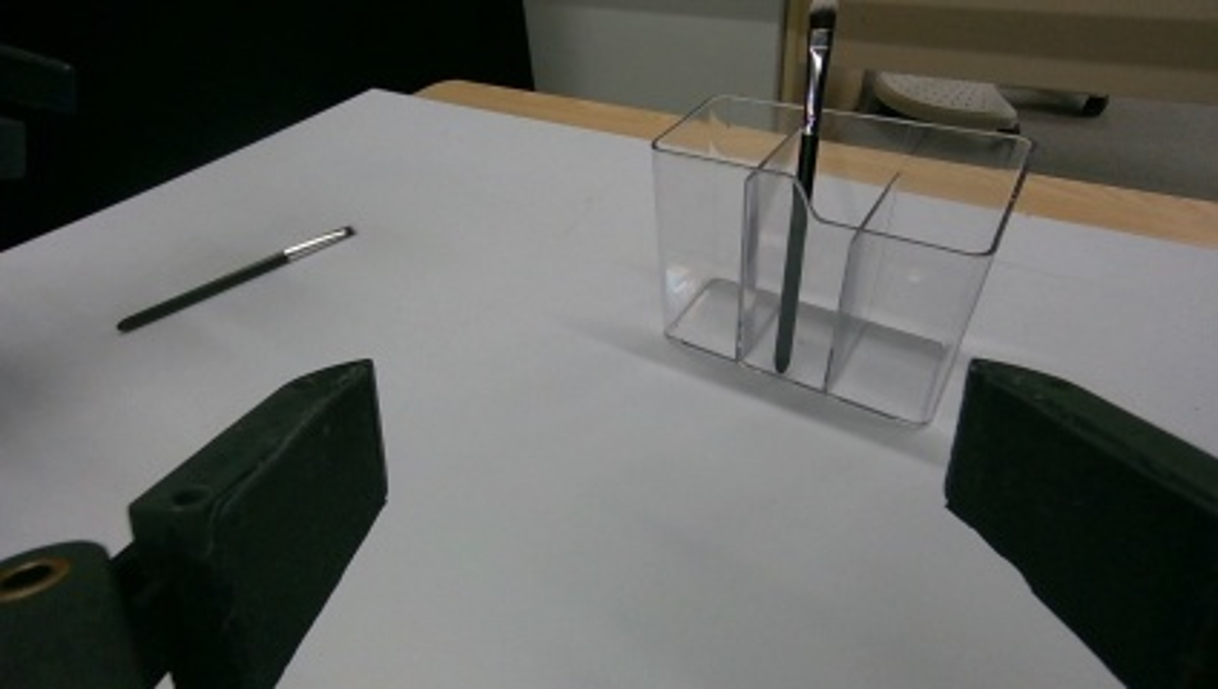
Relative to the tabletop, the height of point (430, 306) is 0.000 m.
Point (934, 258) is 0.082 m above the tabletop.
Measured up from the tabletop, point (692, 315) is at 0.020 m.
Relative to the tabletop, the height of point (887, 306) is 0.057 m.
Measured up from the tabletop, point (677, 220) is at 0.070 m.
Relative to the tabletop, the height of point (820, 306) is 0.048 m.
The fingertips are 0.127 m off the tabletop.
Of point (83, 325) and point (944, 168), point (944, 168) is higher.
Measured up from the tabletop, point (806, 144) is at 0.090 m.
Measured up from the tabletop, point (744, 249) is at 0.065 m.
